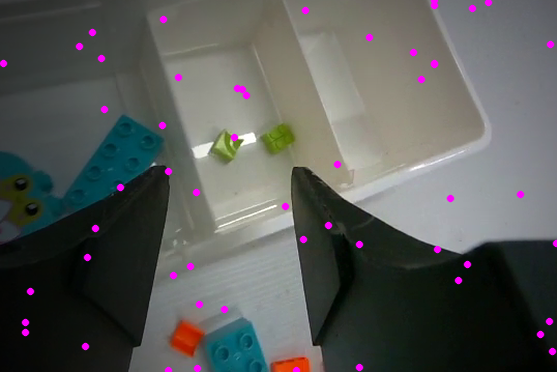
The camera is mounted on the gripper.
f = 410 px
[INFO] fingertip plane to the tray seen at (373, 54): 16.0 cm
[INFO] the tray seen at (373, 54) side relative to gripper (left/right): right
